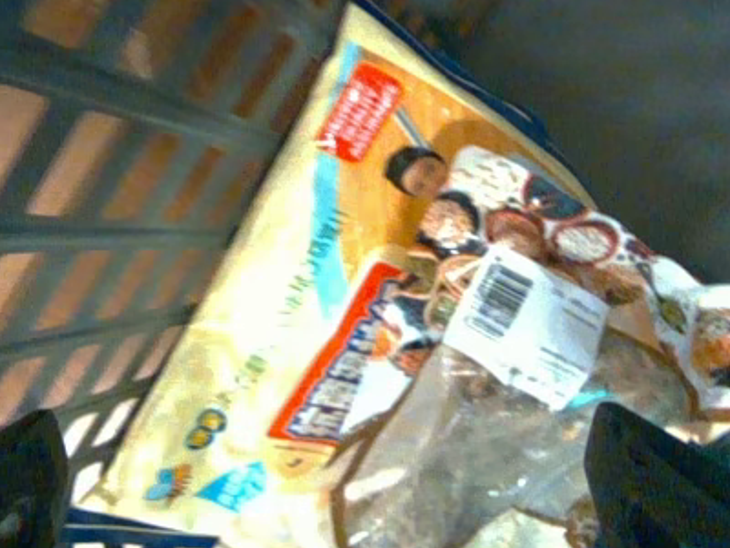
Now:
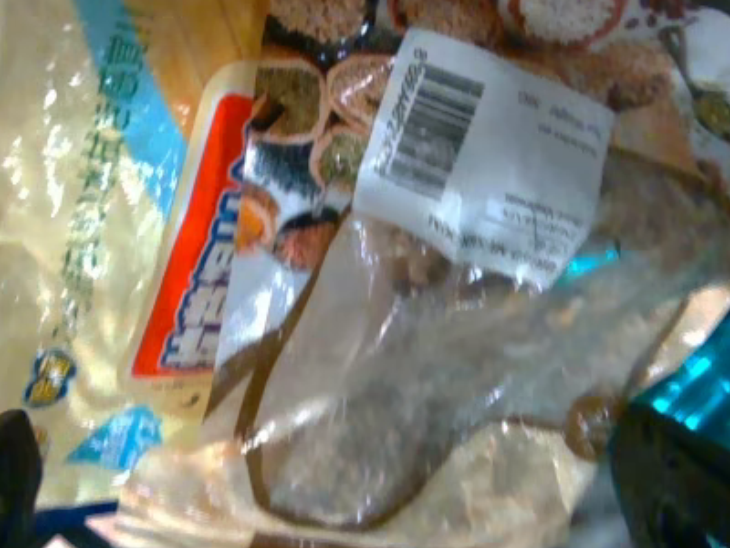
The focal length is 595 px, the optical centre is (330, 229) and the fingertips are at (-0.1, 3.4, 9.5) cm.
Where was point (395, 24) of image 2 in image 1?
[486, 241]
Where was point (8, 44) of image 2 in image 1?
[265, 221]
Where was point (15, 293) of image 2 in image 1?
[206, 365]
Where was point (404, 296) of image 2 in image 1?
[468, 401]
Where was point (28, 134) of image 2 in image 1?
[258, 269]
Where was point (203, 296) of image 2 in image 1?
[327, 386]
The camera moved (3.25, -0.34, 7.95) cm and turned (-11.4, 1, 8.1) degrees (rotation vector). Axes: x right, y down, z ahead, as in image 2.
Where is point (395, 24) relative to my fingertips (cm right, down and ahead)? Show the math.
Match in image 1: (486, 241)
Lens distortion: small
Corrected for the turn = (486, 241) rotated by (11.4, -1, -8.1) degrees = (470, 100)
Shift in y = 100 − 24 = 76 px
Pixels from centre = 100 − 229 = -129 px
Depth = (focal length × move down − pixels from centre × move ahead) ÷ shift = (595 × (-0.34) − (-129) × 7.95) ÷ 76 = (-202.3 − (-1025.55)) ÷ 76 = 823.25 ÷ 76 = 10.8 cm
Right of the camera = (x − centre x) × depth ÷ focal length = (395 − 330) × 10.8 ÷ 595 = 1.2 cm
Down from the camera = (y − centre y) × depth ÷ focal length = (24 − 229) × 10.8 ÷ 595 = -3.7 cm
From the fingertips = (right, down, depth) − fingertips = (1.2, -3.7, 10.8) − (-0.1, 3.4, 9.5) = (1.3, -7.1, 1.3) cm
Between the fingers? no
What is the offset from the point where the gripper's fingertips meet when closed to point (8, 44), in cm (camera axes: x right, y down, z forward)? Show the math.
Match in image 1: (265, 221)
Lens distortion: small
Corrected for the turn = (265, 221) rotated by (11.4, -1, -8.1) degrees = (244, 111)
Shift in x = 244 − 8 = 236 px
Pixels from centre = 244 − 330 = -86 px
Depth = (focal length × move right − pixels from centre × move ahead) ÷ shift = (595 × 3.25 − (-86) × 7.95) ÷ 236 = (1933.75 − (-683.7)) ÷ 236 = 2617.45 ÷ 236 = 11.1 cm
Right of the camera = (x − centre x) × depth ÷ focal length = (8 − 330) × 11.1 ÷ 595 = -6.0 cm
Down from the camera = (y − centre y) × depth ÷ focal length = (44 − 229) × 11.1 ÷ 595 = -3.5 cm
From the fingertips = (right, down, depth) − fingertips = (-6.0, -3.5, 11.1) − (-0.1, 3.4, 9.5) = (-5.9, -6.9, 1.6) cm
Between the fingers? no
